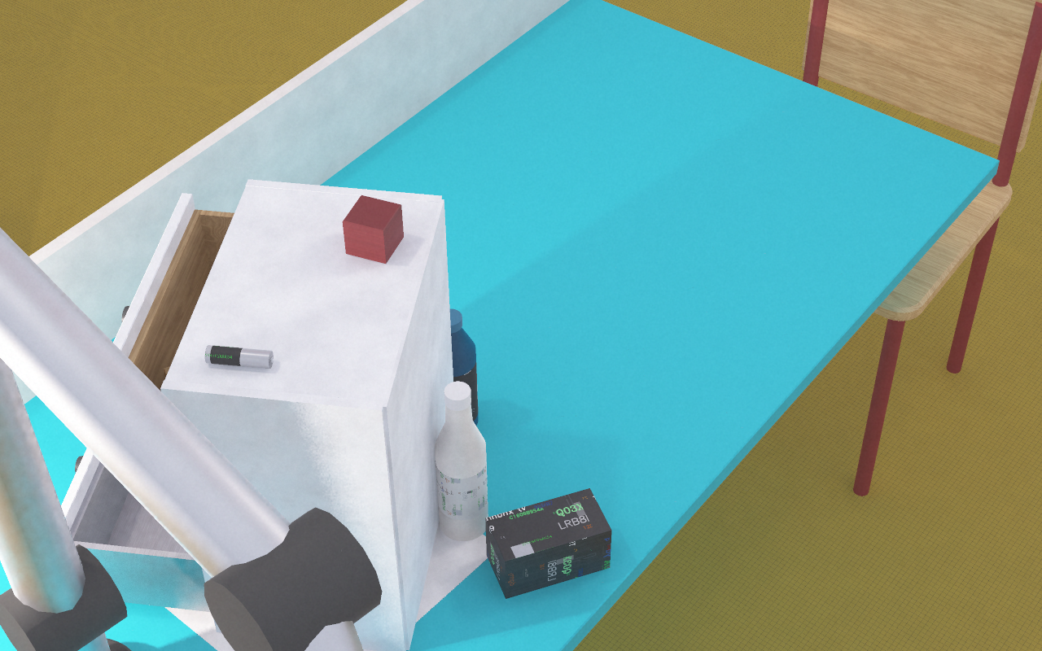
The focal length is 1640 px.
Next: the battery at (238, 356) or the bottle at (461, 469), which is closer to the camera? battery
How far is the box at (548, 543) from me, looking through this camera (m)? 1.88
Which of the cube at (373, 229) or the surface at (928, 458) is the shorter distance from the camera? cube at (373, 229)
